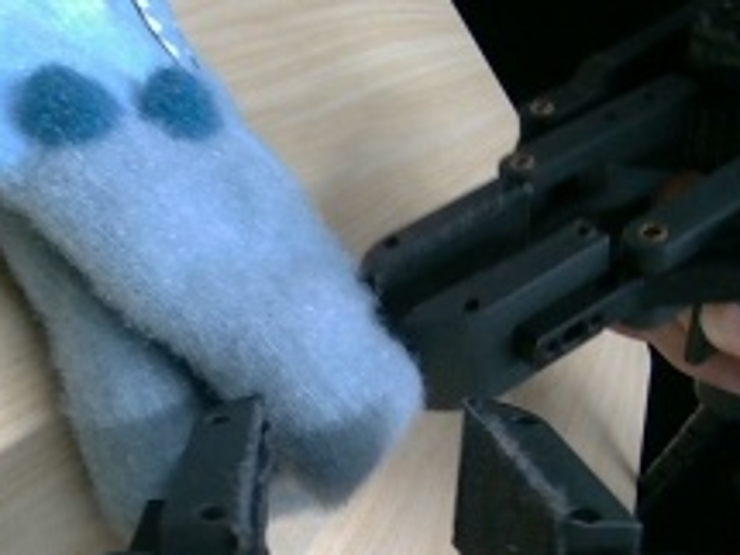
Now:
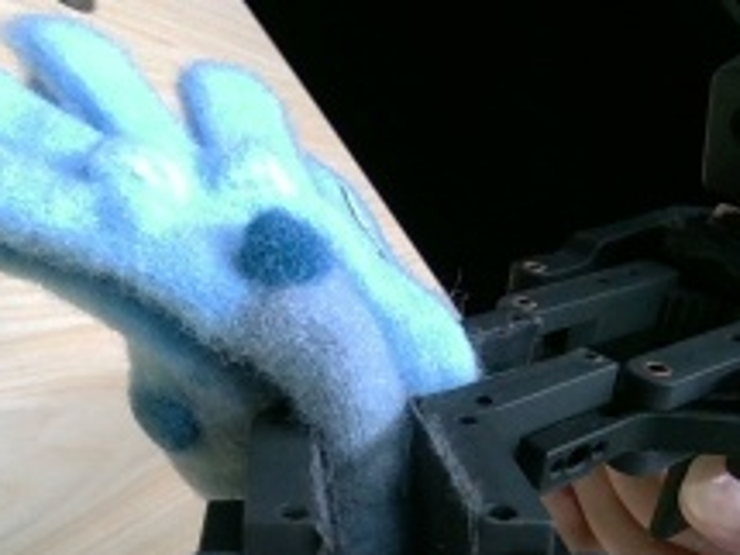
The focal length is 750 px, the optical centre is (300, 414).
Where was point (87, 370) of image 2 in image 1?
out of view
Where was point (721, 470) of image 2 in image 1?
moved
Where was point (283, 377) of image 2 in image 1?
moved
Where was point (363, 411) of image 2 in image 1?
moved
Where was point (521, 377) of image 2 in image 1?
moved
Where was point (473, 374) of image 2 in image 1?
moved
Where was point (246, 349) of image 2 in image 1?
moved
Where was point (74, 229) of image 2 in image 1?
moved
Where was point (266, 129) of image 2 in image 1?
out of view
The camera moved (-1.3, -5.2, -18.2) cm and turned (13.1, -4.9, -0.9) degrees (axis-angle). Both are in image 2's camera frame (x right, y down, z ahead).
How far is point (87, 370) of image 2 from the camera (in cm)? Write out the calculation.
In image 1: out of view, so can't triangulate
Estimated depth ≈ 29.3 cm
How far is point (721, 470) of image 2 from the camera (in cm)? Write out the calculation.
In image 1: it moved, so can't triangulate
Estimated depth ≈ 14.6 cm
